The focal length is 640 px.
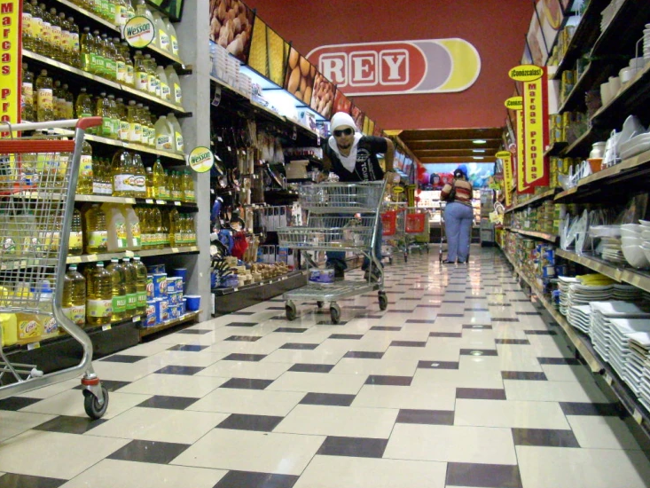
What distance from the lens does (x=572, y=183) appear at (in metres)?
4.33

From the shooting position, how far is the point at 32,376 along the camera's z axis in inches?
94.4

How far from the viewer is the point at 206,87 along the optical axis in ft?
15.2

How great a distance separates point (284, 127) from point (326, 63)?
7.29m

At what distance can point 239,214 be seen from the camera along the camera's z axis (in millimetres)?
6055

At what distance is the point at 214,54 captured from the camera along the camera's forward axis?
536cm

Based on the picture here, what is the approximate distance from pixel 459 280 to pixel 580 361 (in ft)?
15.6

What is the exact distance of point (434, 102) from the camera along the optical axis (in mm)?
14024

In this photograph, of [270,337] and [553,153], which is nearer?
[270,337]

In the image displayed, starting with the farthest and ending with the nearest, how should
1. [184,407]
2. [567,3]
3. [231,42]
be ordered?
1. [231,42]
2. [567,3]
3. [184,407]

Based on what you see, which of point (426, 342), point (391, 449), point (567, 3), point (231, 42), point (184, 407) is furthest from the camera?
point (231, 42)

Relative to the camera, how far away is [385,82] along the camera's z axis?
1417 centimetres

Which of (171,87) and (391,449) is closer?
(391,449)

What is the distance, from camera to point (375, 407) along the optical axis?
2512 millimetres

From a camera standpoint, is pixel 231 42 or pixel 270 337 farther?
pixel 231 42

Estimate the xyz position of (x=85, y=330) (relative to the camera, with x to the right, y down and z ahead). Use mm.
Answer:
(-1250, 451, 3332)

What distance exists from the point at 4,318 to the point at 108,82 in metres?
1.52

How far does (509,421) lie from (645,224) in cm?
83

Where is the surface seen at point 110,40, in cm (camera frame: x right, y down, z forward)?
(-130, -123, 386)

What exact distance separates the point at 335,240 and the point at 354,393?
230cm

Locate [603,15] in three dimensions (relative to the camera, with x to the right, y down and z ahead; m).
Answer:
(1.56, -1.28, 3.57)

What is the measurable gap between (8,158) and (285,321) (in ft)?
8.68

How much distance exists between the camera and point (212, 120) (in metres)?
6.33
